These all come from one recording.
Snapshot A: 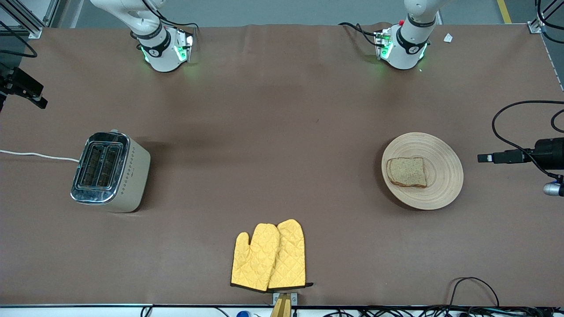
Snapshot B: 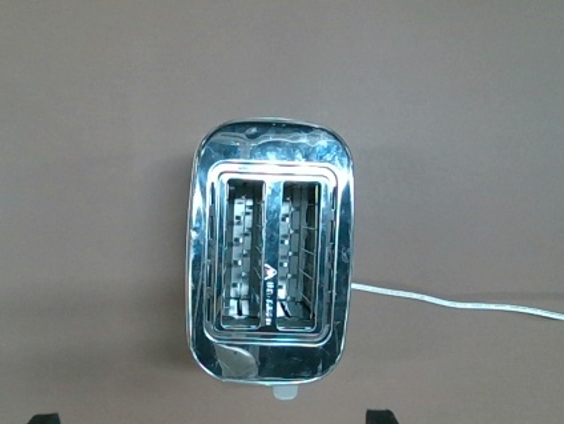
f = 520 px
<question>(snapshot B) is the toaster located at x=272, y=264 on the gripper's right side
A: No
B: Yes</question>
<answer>B</answer>
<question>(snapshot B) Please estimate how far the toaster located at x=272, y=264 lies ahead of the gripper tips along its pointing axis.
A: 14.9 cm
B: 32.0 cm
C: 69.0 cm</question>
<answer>B</answer>
